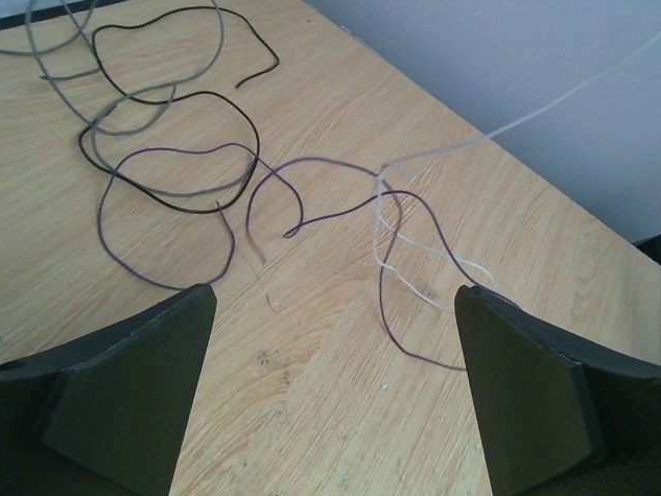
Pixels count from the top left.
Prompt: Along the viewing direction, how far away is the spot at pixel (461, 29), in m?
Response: roughly 0.567 m

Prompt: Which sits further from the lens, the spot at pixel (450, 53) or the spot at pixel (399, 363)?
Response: the spot at pixel (450, 53)

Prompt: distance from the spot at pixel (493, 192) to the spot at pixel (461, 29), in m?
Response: roughly 0.251 m

